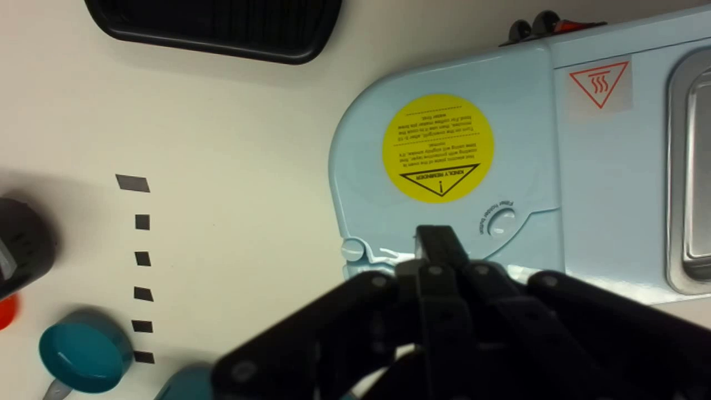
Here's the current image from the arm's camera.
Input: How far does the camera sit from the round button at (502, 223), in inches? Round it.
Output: 10 in
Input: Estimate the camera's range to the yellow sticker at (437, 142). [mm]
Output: 237 mm
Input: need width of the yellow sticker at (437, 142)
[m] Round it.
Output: 0.06 m
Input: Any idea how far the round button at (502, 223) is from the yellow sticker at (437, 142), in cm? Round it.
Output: 6 cm
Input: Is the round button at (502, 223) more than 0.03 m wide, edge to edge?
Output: No
